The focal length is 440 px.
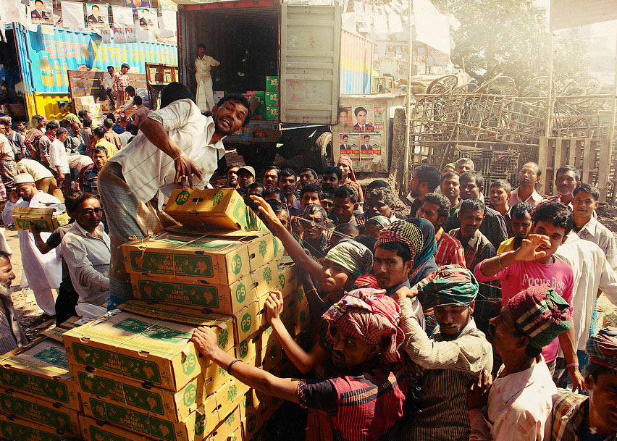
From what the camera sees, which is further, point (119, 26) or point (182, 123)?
point (119, 26)

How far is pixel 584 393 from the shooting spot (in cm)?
264

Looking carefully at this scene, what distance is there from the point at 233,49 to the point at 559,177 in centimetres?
833

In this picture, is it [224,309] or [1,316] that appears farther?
[1,316]

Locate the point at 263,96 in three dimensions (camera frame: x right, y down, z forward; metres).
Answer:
(-0.94, -2.58, 9.09)

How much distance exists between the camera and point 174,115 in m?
2.63

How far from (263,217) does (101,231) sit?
1.67 metres

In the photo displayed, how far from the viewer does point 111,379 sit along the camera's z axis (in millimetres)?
1959

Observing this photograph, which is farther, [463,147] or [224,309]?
[463,147]

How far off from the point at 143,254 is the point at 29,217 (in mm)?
2096

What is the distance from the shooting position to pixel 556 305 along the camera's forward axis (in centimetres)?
172

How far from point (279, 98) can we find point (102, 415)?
734cm

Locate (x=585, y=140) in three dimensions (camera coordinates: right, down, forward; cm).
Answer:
(520, -151, 827)

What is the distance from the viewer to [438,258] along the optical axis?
3113 mm

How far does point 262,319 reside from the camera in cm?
238

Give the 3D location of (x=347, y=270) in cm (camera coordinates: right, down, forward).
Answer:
(22, 28, 247)

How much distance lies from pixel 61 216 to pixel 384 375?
3020 mm

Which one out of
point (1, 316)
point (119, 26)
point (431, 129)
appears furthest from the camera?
point (119, 26)

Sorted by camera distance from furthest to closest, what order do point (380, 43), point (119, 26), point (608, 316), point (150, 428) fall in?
point (380, 43), point (119, 26), point (608, 316), point (150, 428)

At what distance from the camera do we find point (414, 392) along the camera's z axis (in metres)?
2.07

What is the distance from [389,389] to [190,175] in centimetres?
156

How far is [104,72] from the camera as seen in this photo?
16.2m

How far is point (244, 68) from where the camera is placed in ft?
36.4
